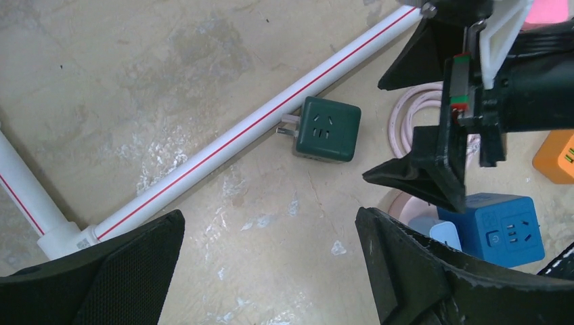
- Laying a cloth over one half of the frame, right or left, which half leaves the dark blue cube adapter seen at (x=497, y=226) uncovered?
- left
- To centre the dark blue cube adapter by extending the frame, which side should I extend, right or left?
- right
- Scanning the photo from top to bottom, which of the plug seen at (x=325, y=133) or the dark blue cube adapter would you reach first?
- the plug
